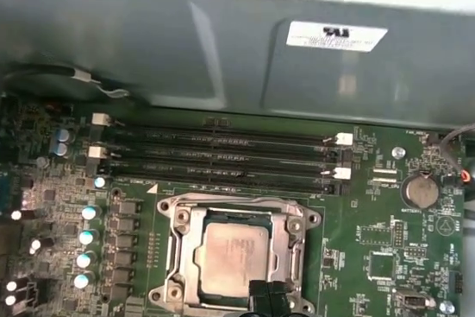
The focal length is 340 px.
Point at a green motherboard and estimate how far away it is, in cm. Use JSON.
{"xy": [372, 195], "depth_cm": 21.7}
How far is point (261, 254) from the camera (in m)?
0.206
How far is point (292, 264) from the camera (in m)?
0.207
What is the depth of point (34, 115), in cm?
22.2
